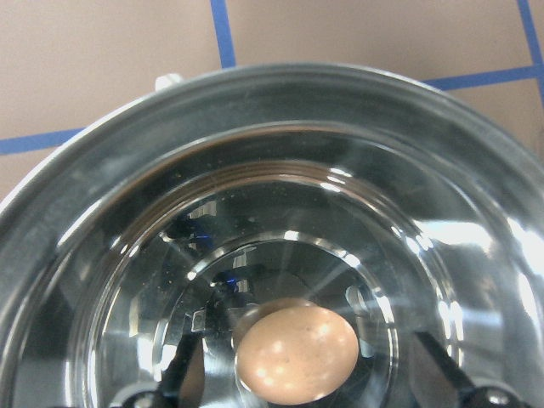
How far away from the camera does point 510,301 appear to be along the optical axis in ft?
0.560

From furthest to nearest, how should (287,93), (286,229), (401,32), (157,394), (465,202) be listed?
(401,32)
(286,229)
(465,202)
(287,93)
(157,394)

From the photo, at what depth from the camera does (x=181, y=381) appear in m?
0.116

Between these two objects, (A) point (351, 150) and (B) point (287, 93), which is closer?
(B) point (287, 93)

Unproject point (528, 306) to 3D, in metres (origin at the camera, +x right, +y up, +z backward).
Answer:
(0.106, -0.043, -0.164)

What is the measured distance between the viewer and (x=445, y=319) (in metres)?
0.204

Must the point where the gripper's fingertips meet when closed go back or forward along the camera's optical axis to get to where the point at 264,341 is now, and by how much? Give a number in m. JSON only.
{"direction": "forward", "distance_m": 0.024}

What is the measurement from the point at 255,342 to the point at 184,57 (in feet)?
0.620

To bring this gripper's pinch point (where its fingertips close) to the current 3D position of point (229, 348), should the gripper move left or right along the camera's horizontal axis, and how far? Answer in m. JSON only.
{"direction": "left", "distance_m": 0.036}

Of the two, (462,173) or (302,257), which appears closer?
(462,173)

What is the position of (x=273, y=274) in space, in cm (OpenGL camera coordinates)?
(-0.1, -3.9, -21.6)

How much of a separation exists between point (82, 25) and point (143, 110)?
172mm

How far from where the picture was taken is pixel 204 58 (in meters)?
0.267

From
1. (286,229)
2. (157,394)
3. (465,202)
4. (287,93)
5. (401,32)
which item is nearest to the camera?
(157,394)

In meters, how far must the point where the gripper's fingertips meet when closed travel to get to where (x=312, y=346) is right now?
0.025

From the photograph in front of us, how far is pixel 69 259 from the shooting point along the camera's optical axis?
14.2cm

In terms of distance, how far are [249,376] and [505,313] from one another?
0.119 meters

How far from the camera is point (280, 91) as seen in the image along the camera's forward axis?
0.140m

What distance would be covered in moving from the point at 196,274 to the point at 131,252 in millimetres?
41

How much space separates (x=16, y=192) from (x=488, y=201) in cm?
16.9

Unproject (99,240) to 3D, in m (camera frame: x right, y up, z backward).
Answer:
(-0.070, -0.015, -0.155)

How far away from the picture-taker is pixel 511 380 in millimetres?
174

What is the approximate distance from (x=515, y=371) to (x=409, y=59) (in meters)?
0.215

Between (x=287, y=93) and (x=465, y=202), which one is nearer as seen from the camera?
(x=287, y=93)

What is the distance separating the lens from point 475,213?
0.166 metres

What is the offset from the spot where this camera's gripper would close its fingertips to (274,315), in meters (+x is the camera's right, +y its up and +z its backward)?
(-0.013, 0.002, -0.035)

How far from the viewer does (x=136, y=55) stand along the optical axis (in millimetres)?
260
